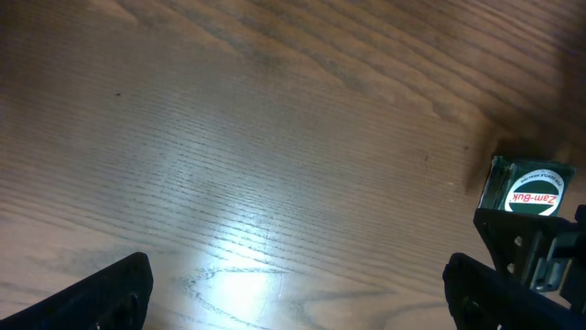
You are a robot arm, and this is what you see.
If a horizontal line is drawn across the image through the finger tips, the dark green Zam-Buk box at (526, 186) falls above it.
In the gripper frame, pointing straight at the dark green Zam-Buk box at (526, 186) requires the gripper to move down.
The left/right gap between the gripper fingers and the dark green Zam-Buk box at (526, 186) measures 20.2 cm right.
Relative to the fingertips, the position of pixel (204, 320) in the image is lower.
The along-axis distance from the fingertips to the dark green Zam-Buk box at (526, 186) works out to 15.3 cm.
